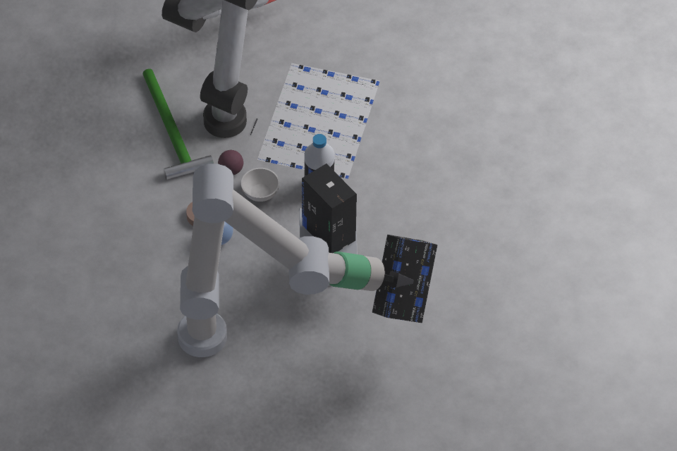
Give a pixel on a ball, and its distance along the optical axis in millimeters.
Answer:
(231, 161), 5328 millimeters

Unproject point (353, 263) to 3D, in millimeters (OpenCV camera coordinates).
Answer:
(30, 77, 4824)

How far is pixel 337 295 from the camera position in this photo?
5.174m

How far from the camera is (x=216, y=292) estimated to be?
16.239 feet

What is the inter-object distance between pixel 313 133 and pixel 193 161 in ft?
0.937

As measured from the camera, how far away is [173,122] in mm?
5430

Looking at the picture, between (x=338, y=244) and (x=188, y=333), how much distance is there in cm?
36.6

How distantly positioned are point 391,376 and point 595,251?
0.556 metres

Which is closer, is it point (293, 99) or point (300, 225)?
point (300, 225)

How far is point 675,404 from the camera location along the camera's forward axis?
5014mm

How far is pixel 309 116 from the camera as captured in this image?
5476mm

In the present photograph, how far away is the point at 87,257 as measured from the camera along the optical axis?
5.229 metres

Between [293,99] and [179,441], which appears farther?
[293,99]

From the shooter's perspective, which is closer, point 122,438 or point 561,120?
point 122,438

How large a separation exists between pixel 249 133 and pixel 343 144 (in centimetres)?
21.2

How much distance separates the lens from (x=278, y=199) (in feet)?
17.488

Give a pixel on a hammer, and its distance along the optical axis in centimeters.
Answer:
(173, 132), 541.1 centimeters

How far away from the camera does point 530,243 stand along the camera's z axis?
526.3 cm

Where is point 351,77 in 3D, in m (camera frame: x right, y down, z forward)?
(0.030, -0.341, 5.548)
